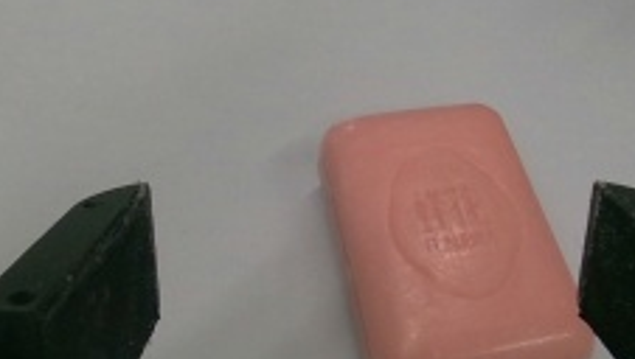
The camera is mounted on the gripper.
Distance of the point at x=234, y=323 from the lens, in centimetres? About 16.4 centimetres.
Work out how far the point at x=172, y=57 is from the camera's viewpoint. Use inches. About 8.5 inches.
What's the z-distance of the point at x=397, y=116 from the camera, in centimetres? About 17.0 centimetres.
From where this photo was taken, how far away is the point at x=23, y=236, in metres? About 0.175 metres.
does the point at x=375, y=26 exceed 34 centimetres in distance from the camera No.
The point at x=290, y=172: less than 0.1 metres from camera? No.
